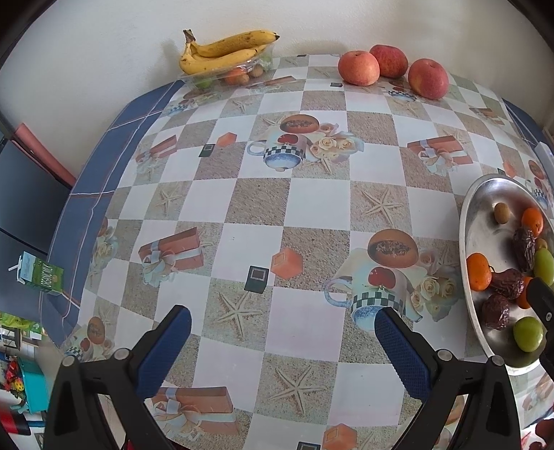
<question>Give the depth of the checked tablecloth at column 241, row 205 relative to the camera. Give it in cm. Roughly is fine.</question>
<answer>25</answer>
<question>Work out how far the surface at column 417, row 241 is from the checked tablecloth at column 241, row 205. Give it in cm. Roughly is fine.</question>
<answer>20</answer>
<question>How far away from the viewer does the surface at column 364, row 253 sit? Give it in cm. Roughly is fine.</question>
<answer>20</answer>
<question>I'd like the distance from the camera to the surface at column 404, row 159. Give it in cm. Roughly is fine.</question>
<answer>24</answer>
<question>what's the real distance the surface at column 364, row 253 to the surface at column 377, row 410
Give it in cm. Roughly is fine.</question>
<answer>15</answer>
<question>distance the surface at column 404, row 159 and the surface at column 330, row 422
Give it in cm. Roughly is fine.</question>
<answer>30</answer>
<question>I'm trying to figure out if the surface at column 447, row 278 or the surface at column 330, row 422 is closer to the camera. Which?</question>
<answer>surface at column 330, row 422</answer>
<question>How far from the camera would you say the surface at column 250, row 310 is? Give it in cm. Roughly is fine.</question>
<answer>20</answer>
